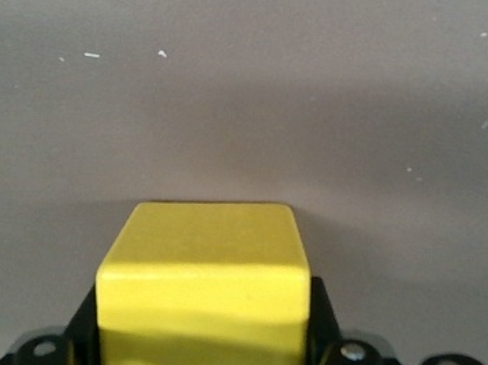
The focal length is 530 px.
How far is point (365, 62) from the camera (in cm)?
15.8
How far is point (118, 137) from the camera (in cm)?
16.7
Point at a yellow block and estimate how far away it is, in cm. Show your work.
Position in the image: (205, 282)
Edge pixels: (99, 320), (306, 320)
Size in pixels = 306 - 99 = 207 px
Physical size ~ 4.9 cm
Distance = focal length * physical size / size in pixels = 530 * 4.9 / 207 = 12.5 cm
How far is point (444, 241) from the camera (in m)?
0.168
